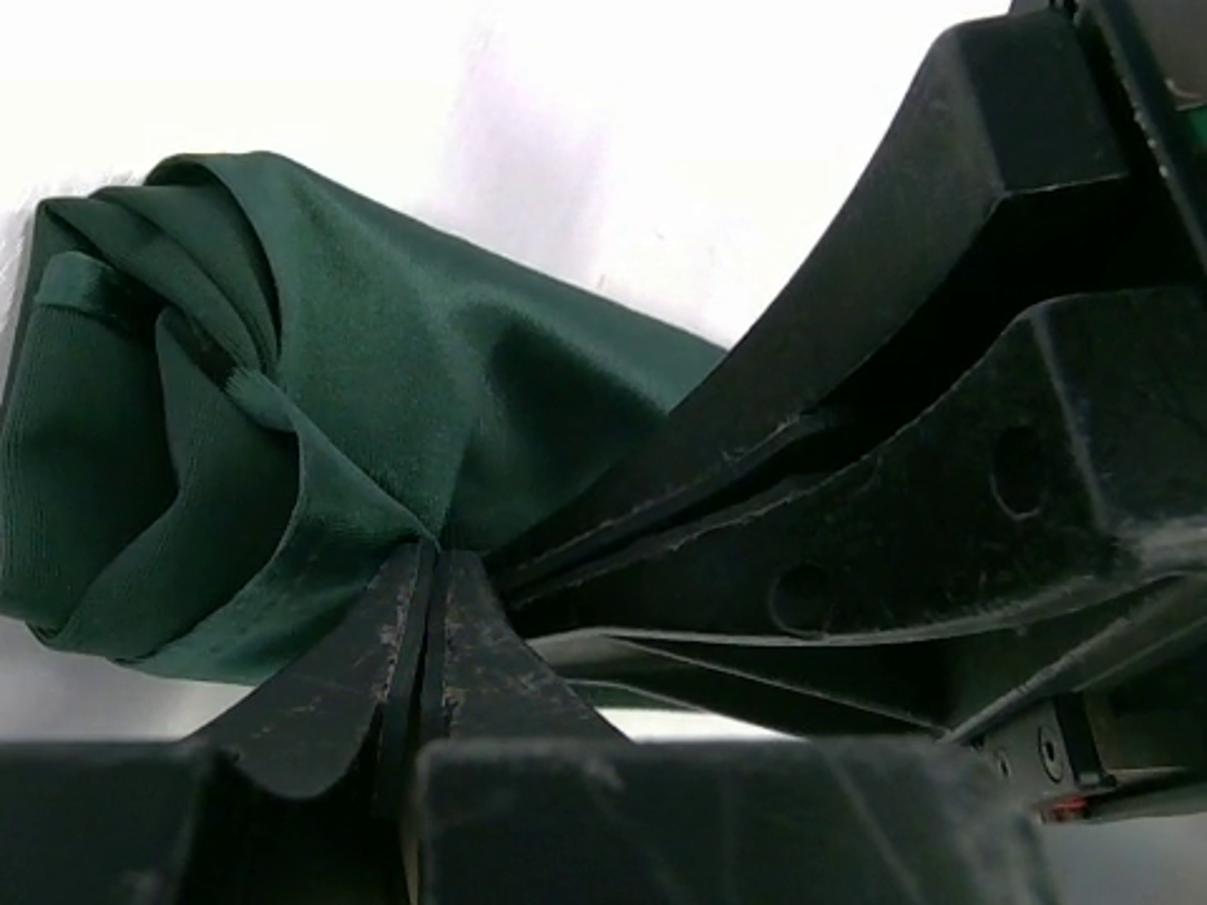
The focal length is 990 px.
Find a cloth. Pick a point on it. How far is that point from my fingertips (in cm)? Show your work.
Where the fingertips would meet: pixel (436, 566), depth ≈ 14.9 cm
Cloth: pixel (275, 383), depth ≈ 14.2 cm
Ahead = object depth - fingertip depth = 14.2 - 14.9 = -0.7 cm
Right of the fingertips ≈ -2.3 cm
Down from the fingertips ≈ -2.7 cm
Straight-line distance = sqrt(ahead^2 + right^2 + down^2) = sqrt((-0.7)^2 + (-2.3)^2 + (-2.7)^2) = 3.6 cm
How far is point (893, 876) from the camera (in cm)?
3.1
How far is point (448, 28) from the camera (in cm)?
19.5
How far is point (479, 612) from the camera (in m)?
0.112
